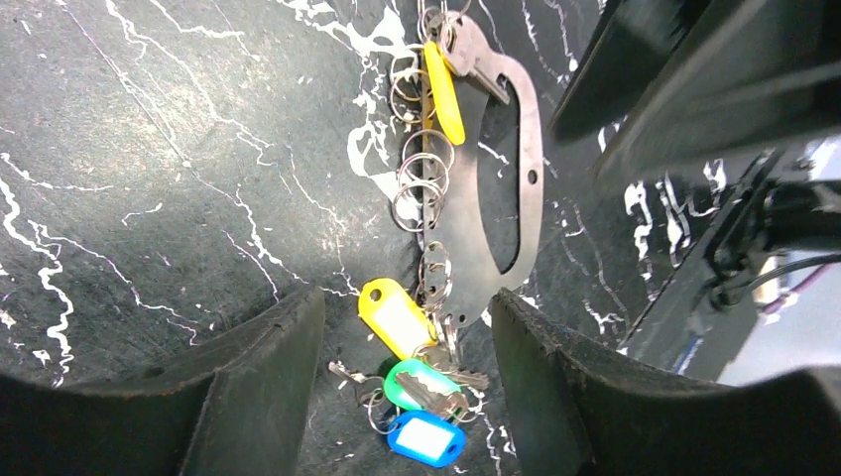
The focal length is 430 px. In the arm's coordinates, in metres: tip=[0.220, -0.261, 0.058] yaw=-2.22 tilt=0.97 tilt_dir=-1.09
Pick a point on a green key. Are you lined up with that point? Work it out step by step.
Green key: at (439, 384)
Spot straight below the gripper: (354, 280)
Offset right in the image ≈ 0.043 m
Offset up in the image ≈ -0.053 m
Image right, in the arm's axes = (cos(yaw), sin(yaw)) = (cos(-2.22), sin(-2.22)) = (-0.605, -0.797)
Image up, in the arm's axes = (-sin(yaw), cos(yaw)) = (0.797, -0.605)
Move = offset right × image right + offset up × image up = 0.043 × (-0.605, -0.797) + (-0.053) × (0.797, -0.605) = (-0.068, -0.002) m
Target = tip + move = (0.220, -0.261) + (-0.068, -0.002) = (0.152, -0.263) m
Distance to move = √((-0.068)² + (-0.002)²) = 0.068 m
Lined up (within 0.02 m)? 0.068 ≥ 0.02, so no
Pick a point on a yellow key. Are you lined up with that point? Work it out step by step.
Yellow key: at (393, 316)
Spot straight below the gripper: (354, 280)
Offset right in the image ≈ 0.016 m
Offset up in the image ≈ -0.017 m
Image right, in the arm's axes = (cos(yaw), sin(yaw)) = (cos(-2.22), sin(-2.22)) = (-0.605, -0.797)
Image up, in the arm's axes = (-sin(yaw), cos(yaw)) = (0.797, -0.605)
Move = offset right × image right + offset up × image up = 0.016 × (-0.605, -0.797) + (-0.017) × (0.797, -0.605) = (-0.023, -0.002) m
Target = tip + move = (0.220, -0.261) + (-0.023, -0.002) = (0.197, -0.263) m
Distance to move = √((-0.023)² + (-0.002)²) = 0.023 m
Lined up (within 0.02 m)? 0.023 ≥ 0.02, so no
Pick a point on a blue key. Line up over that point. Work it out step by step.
Blue key: at (424, 438)
Spot straight below the gripper: (354, 280)
Offset right in the image ≈ 0.034 m
Offset up in the image ≈ -0.077 m
Image right, in the arm's axes = (cos(yaw), sin(yaw)) = (cos(-2.22), sin(-2.22)) = (-0.605, -0.797)
Image up, in the arm's axes = (-sin(yaw), cos(yaw)) = (0.797, -0.605)
Move = offset right × image right + offset up × image up = 0.034 × (-0.605, -0.797) + (-0.077) × (0.797, -0.605) = (-0.082, 0.019) m
Target = tip + move = (0.220, -0.261) + (-0.082, 0.019) = (0.138, -0.242) m
Distance to move = √((-0.082)² + 0.019²) = 0.084 m
Lined up before moving (within 0.02 m)? 0.084 ≥ 0.02, so no
